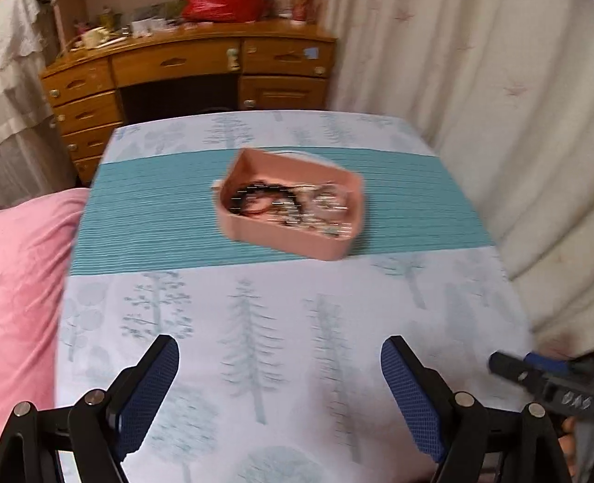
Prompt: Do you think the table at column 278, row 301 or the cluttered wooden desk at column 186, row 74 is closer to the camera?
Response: That's the table.

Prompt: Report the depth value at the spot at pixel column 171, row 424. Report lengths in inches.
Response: Close to 8.6 inches.

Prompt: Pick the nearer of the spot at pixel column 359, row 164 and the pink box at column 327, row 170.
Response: The pink box at column 327, row 170 is nearer the lens.

